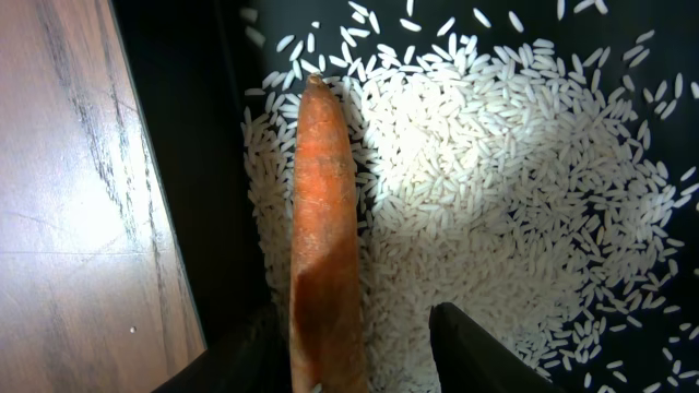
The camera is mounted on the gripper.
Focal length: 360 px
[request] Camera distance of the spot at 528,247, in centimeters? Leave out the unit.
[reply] 12.7
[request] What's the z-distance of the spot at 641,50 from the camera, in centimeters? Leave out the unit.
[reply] 11.4
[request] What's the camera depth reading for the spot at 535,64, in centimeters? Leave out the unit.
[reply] 11.4
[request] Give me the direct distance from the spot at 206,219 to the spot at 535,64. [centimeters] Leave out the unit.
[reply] 11.1
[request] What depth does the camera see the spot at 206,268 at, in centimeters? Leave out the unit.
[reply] 9.2
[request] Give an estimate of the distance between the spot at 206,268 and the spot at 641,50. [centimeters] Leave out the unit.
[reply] 14.9
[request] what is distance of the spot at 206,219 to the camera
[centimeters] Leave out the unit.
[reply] 9.5
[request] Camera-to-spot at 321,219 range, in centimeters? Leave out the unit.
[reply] 10.3
